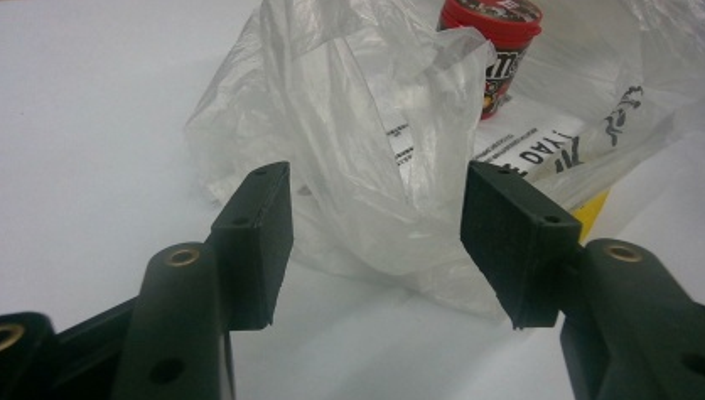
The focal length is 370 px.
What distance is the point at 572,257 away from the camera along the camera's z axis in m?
0.076

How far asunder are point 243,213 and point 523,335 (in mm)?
143

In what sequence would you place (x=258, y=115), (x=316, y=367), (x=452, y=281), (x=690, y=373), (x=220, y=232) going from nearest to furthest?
(x=690, y=373) < (x=220, y=232) < (x=316, y=367) < (x=452, y=281) < (x=258, y=115)

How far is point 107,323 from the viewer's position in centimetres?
6.7

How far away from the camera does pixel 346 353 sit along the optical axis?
0.490ft

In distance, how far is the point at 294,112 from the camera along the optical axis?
164mm

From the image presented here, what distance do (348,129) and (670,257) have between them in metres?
0.200

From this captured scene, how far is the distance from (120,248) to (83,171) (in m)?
0.061

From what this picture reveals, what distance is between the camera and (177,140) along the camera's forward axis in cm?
22.3

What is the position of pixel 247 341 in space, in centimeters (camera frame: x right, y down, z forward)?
(-4.3, 5.7, 14.7)

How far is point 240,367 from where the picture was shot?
14.1cm

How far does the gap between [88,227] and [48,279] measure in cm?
2.9

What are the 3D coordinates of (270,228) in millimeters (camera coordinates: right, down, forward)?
(-19, 7, 85)

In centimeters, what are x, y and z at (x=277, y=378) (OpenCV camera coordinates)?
(-2.9, 6.9, 14.0)

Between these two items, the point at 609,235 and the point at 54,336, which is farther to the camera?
the point at 609,235

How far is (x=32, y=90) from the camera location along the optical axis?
9.28 inches

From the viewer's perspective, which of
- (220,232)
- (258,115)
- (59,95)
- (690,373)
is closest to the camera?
(690,373)

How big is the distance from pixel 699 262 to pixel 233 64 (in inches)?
11.26

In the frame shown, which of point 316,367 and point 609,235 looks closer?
point 316,367

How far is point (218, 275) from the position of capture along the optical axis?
71 mm

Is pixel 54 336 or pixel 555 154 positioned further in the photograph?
pixel 555 154

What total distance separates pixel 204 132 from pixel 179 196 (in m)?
0.037

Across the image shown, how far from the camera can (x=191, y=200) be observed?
0.194 metres
